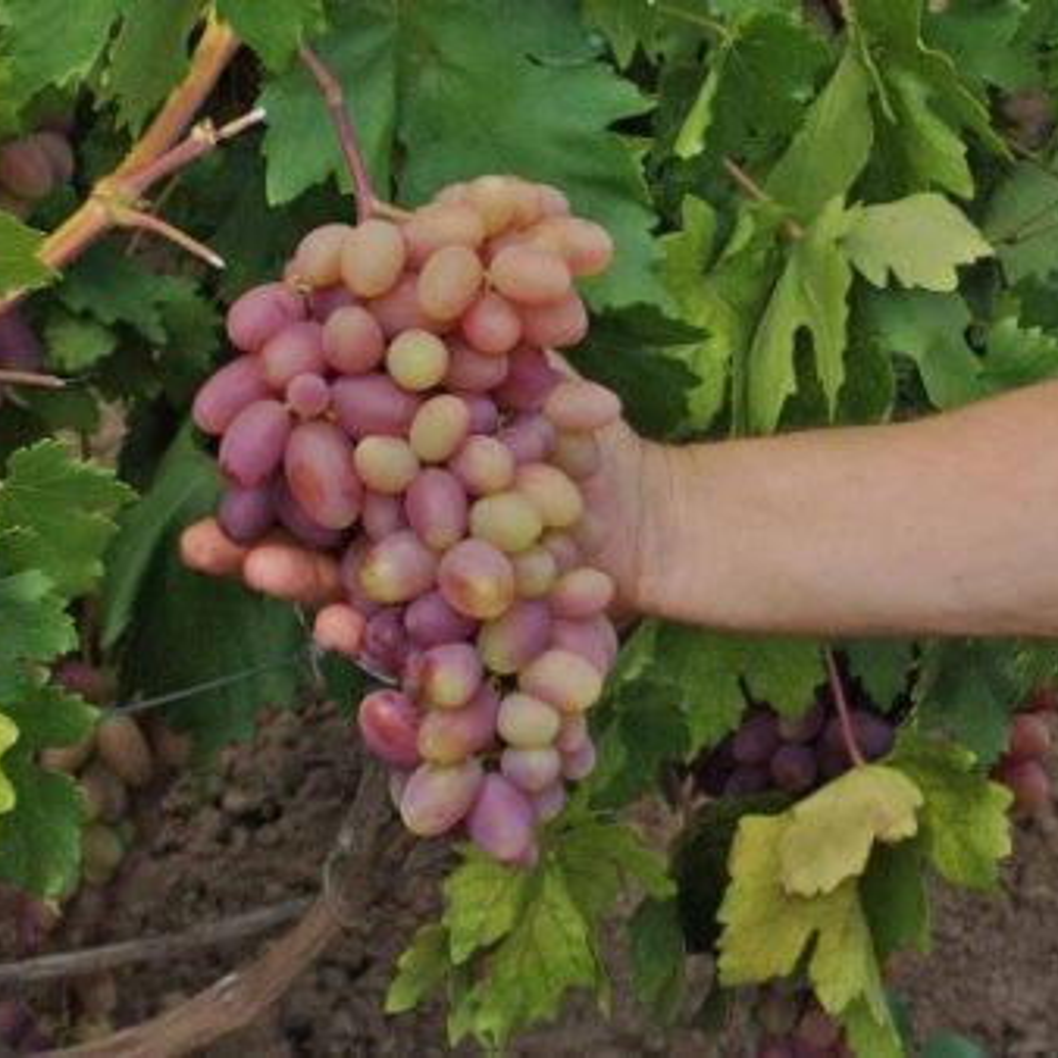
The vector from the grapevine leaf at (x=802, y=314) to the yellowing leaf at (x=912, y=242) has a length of 0.2 ft.
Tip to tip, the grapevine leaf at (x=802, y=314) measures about 0.3 ft.
